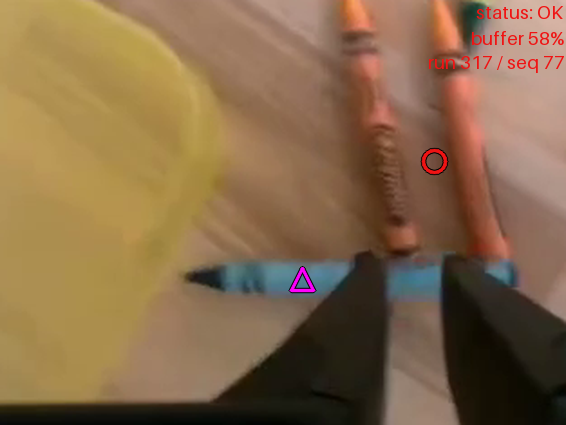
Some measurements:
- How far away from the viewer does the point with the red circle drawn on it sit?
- 16.5 centimeters
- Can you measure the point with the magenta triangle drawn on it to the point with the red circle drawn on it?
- 5.1 centimeters
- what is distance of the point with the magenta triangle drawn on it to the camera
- 16.8 centimeters
